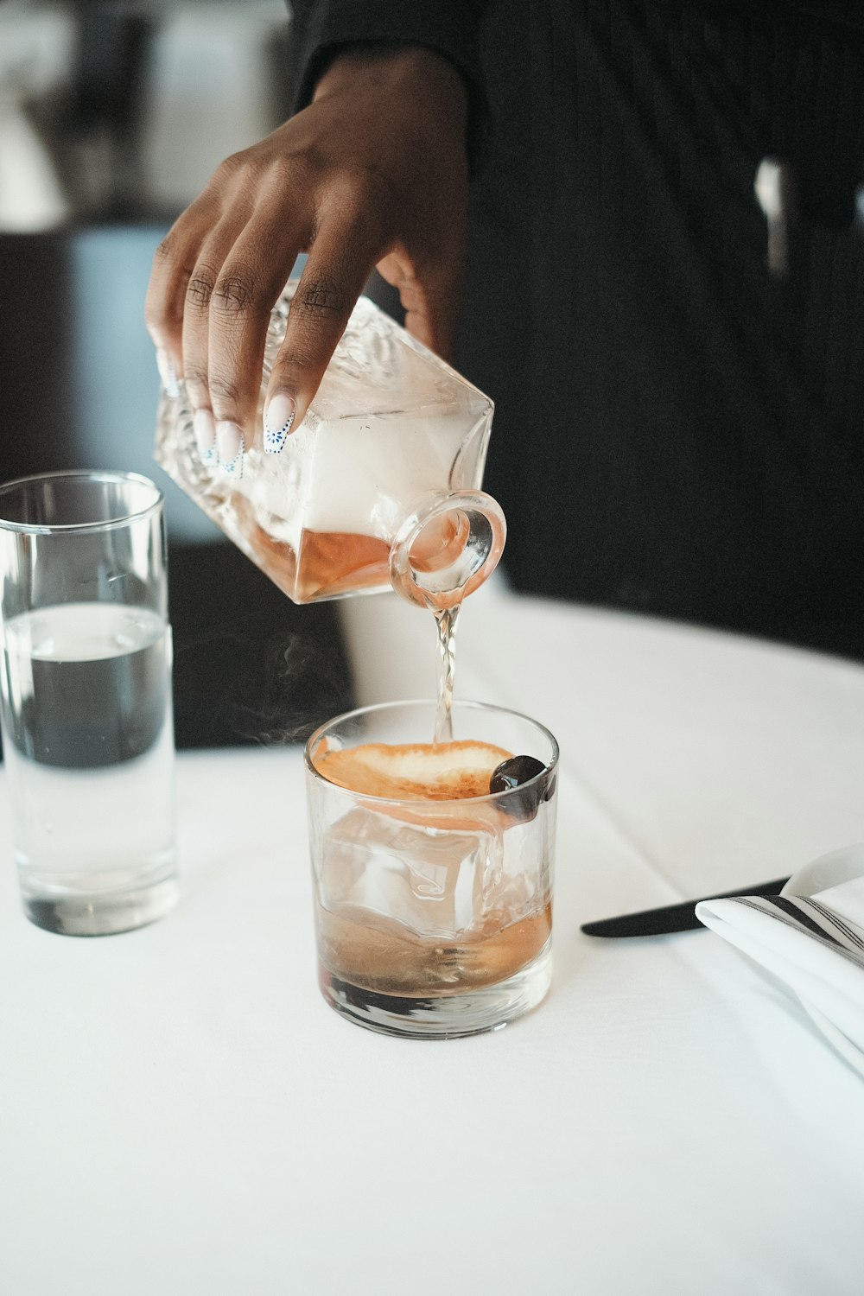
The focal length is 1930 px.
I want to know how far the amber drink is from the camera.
61.3 cm
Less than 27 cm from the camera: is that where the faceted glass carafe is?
nope
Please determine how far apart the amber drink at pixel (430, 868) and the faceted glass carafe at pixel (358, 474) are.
13.7 cm
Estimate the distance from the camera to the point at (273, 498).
68.3 cm
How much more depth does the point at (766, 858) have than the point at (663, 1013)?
9.7 cm
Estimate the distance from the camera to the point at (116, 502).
72.0 cm
